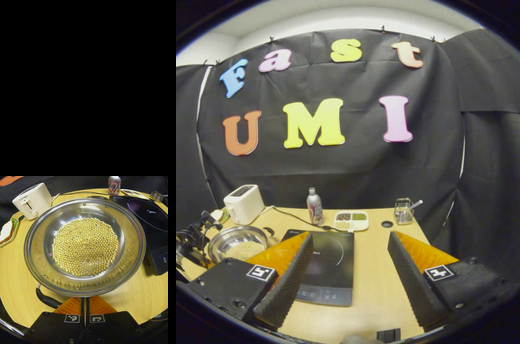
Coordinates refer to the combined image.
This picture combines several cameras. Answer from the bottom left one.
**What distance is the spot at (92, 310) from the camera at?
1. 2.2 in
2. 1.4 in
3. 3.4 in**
3. 3.4 in

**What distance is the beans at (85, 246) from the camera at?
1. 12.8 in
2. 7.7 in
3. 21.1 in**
2. 7.7 in

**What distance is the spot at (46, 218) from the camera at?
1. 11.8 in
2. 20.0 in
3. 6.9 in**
3. 6.9 in

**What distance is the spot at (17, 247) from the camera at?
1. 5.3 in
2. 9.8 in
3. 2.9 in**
2. 9.8 in

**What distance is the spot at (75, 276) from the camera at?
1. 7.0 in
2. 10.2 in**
1. 7.0 in

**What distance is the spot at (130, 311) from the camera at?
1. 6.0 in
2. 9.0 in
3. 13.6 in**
1. 6.0 in

